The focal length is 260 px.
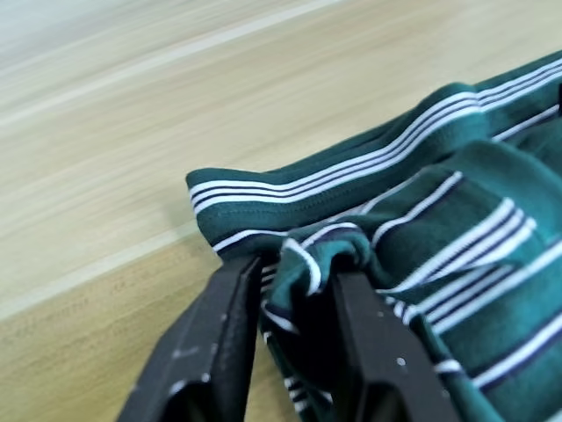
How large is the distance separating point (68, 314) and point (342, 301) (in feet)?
0.36

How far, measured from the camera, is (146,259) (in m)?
0.12

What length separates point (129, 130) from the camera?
6.01 inches

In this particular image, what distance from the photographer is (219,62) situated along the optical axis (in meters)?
0.18

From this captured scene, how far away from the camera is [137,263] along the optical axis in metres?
0.11

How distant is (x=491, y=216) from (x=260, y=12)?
0.720ft

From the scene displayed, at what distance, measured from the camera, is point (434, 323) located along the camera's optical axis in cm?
7.6

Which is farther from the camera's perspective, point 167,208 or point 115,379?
point 167,208

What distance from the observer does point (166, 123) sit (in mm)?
154

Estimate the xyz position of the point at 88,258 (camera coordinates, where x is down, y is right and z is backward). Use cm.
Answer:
(1.3, -8.7, -11.7)

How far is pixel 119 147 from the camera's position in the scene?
5.78 inches

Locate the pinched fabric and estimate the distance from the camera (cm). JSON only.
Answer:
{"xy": [307, 263], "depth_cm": 7.3}

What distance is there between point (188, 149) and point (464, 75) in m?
0.16

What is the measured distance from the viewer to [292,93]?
0.15 metres

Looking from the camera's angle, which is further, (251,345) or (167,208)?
(167,208)

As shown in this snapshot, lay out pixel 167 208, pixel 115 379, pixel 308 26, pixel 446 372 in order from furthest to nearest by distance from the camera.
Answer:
pixel 308 26
pixel 167 208
pixel 115 379
pixel 446 372

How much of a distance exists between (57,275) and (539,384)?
0.565 ft

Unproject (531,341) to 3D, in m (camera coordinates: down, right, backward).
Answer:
(0.030, 0.066, -0.070)
